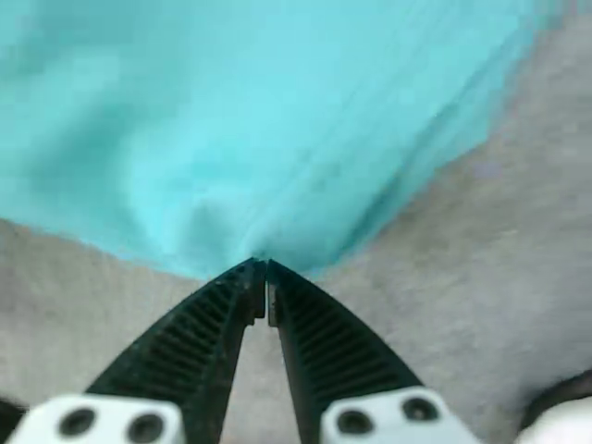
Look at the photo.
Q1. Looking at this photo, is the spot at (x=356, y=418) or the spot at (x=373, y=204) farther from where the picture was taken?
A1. spot at (x=373, y=204)

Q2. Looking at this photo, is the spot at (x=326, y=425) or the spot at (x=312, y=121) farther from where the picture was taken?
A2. spot at (x=312, y=121)

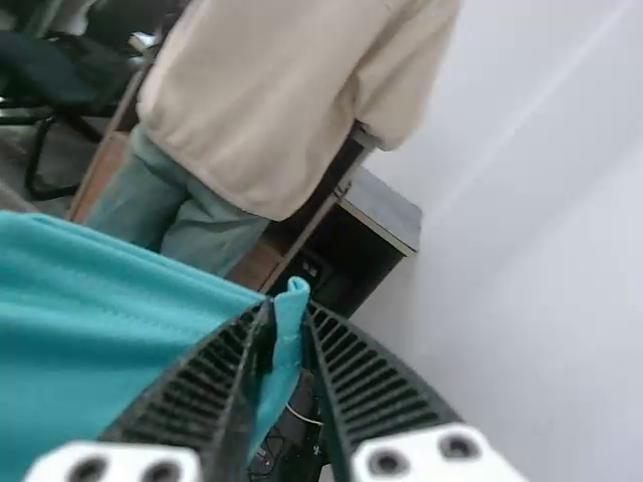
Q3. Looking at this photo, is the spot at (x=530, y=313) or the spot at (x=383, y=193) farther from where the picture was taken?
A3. spot at (x=383, y=193)

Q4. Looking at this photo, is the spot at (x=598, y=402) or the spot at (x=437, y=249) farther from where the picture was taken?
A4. spot at (x=437, y=249)

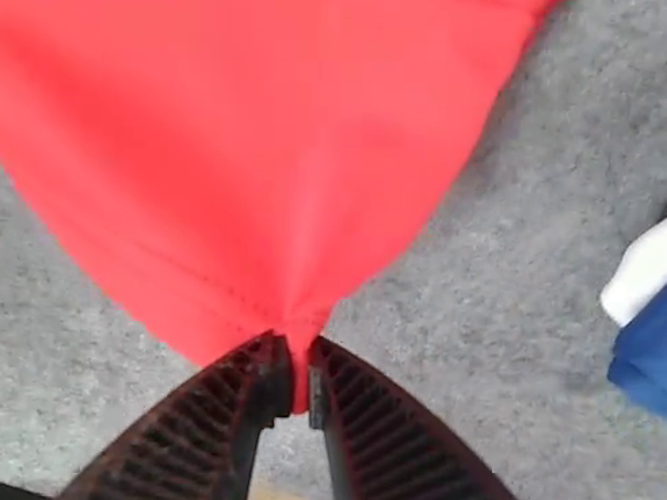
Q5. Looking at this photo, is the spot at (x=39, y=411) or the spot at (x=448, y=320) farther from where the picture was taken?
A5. spot at (x=39, y=411)

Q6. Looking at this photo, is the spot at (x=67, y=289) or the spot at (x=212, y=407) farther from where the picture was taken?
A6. spot at (x=67, y=289)

